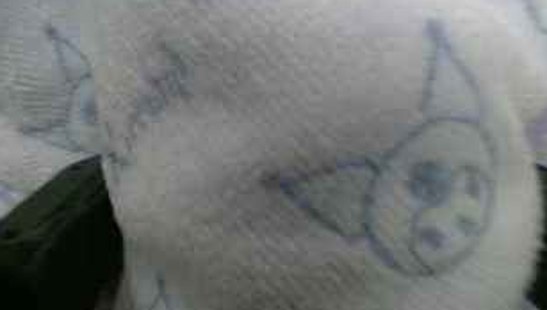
Estimate how far from the lens the point at (4,280) is. Answer in a sentence.
The distance from the camera to the point at (4,280) is 6.0 centimetres.
Camera-to-point at (45,218) range? Answer in a sentence.
Measured from the camera, the point at (45,218) is 6.5 centimetres away.
what depth is the point at (24,164) at
Answer in a sentence.
Looking through the camera, the point at (24,164) is about 8.9 centimetres away.
Does the camera see the point at (68,232) at a greater distance than the point at (73,107)?
No
I need to know: is the point at (41,100) over 4 centimetres from the camera?
Yes
So how far is the point at (73,107) from the point at (41,100)? Answer in a sentence.
A straight line from the point at (73,107) to the point at (41,100) would be 0.8 centimetres long.
what depth is the point at (8,75) at
Answer in a sentence.
The distance between the lens and the point at (8,75) is 9.1 centimetres.
